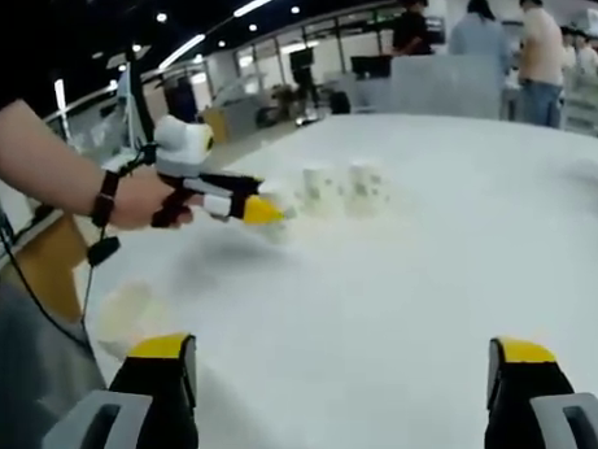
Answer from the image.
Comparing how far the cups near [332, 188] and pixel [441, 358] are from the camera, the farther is the cups near [332, 188].
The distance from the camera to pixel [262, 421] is nineteen centimetres.
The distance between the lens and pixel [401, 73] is ninety-eight centimetres.
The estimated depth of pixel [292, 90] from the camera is five hundred twenty-seven centimetres.
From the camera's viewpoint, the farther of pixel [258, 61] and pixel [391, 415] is pixel [258, 61].
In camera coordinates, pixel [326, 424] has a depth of seventeen centimetres.
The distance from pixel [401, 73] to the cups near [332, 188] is ninety centimetres.
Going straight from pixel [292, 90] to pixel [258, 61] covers one hundred eight centimetres.
